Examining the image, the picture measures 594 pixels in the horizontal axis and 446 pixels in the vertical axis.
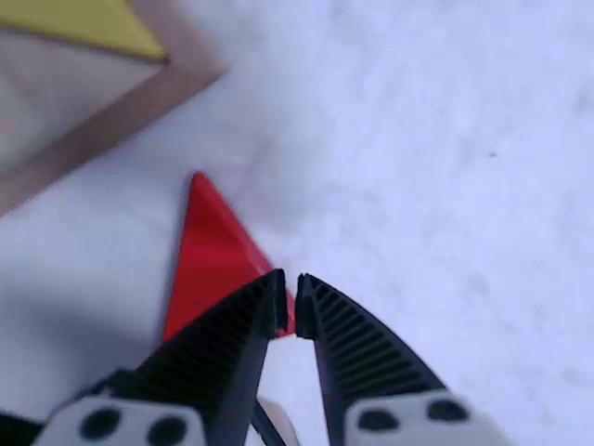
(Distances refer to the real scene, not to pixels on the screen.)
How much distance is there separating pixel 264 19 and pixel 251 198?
0.051 m

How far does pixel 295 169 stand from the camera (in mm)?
126

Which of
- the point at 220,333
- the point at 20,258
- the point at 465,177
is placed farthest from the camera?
the point at 20,258

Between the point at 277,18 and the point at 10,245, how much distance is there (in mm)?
123

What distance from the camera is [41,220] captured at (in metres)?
0.143

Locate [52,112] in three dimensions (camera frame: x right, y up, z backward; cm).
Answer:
(-7.4, 3.2, -12.1)

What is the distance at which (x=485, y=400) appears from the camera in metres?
0.170

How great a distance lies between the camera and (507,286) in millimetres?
141

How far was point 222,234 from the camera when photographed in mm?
136

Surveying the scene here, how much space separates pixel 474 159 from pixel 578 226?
0.040 metres

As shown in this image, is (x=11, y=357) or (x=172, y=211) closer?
(x=172, y=211)

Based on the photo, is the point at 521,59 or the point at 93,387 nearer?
the point at 521,59

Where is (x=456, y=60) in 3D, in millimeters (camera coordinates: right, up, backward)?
(38, 42, -108)

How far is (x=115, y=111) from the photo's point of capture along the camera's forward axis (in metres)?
0.113

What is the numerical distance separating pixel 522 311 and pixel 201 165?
4.68 inches

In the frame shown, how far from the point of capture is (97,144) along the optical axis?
0.387ft

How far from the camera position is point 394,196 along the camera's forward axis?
12.8cm

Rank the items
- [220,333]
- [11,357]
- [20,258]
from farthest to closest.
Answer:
[11,357], [20,258], [220,333]

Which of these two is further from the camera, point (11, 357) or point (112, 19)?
point (11, 357)

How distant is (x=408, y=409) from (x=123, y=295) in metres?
0.120

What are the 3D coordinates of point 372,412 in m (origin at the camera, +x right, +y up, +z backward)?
(0.012, -0.034, -0.076)

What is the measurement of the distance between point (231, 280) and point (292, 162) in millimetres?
48

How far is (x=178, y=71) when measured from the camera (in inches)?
4.16
